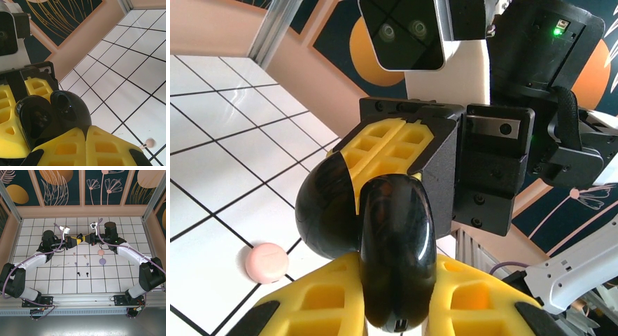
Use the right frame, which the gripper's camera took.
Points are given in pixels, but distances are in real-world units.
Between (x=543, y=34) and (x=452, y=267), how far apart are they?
0.167 meters

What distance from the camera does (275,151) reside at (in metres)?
0.500

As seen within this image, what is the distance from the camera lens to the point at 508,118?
0.140 m

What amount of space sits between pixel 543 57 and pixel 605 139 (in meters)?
0.098

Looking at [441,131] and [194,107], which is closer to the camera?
[441,131]

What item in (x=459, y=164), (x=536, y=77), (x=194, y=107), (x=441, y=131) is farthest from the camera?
(x=194, y=107)

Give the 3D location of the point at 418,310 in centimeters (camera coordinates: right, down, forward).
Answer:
(0.6, 3.5, 6.8)

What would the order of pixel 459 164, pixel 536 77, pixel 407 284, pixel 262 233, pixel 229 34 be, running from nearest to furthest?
pixel 407 284, pixel 459 164, pixel 536 77, pixel 262 233, pixel 229 34

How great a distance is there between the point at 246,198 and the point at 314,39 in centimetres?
48.9

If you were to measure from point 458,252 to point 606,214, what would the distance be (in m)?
0.376

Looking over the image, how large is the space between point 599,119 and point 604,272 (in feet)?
0.791

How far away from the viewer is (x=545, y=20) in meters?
0.169

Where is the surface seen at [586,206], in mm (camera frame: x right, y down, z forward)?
(480, 93, 680)

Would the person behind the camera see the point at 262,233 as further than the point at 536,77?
Yes

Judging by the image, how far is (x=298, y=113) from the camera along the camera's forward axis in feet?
2.111

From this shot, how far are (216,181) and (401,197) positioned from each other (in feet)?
1.274

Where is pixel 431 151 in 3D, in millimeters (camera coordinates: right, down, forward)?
(16, -7, 115)

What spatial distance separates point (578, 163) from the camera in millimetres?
213

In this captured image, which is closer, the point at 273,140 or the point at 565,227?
the point at 273,140

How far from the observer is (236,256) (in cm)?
32.3

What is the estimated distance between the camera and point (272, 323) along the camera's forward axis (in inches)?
2.22

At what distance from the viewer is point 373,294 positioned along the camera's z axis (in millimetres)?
66

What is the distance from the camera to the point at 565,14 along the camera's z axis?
167 mm
